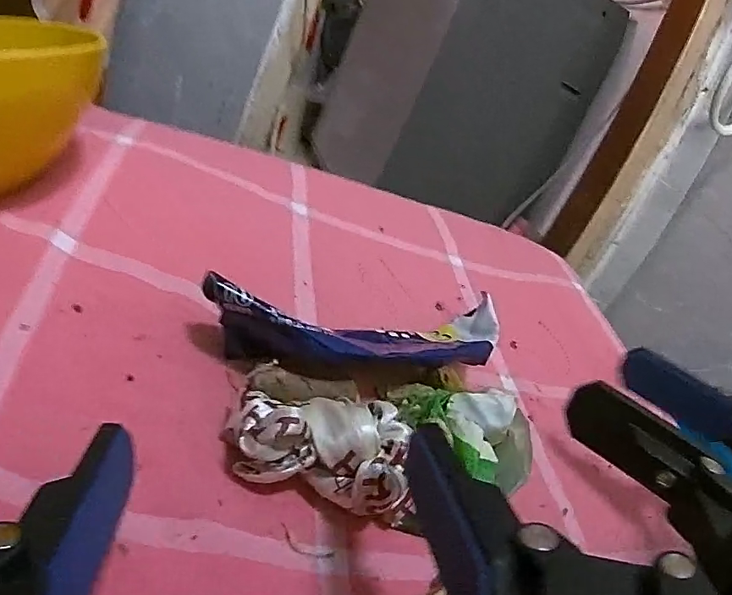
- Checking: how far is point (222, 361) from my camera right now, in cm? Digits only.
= 17.4
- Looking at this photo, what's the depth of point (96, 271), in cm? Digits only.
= 17.3
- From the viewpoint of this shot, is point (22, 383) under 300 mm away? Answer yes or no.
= Yes
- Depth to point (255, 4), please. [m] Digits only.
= 0.570
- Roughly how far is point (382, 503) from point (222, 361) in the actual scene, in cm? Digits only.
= 7.4
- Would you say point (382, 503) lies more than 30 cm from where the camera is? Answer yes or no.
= No
